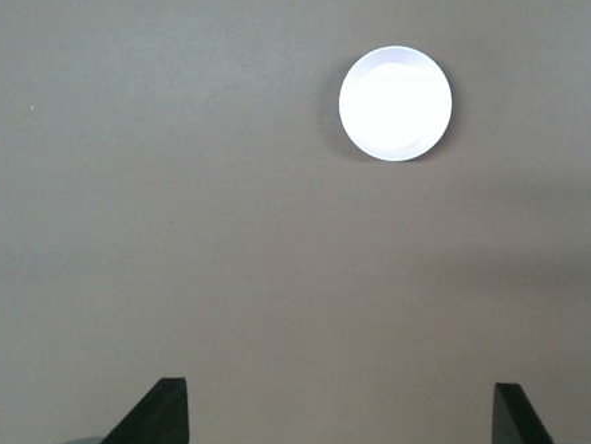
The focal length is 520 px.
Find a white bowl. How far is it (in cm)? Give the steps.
Pixel: (394, 93)
Edge pixels: (395, 46), (395, 160)
Apparent size = 160 - 46 = 114 px
Real size ≈ 12.3 cm
Distance = focal length · real size / apparent size = 520 · 12.3 / 114 = 56.1 cm
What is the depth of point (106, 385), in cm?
66.5
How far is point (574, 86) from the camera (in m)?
0.58
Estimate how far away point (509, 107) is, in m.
0.59
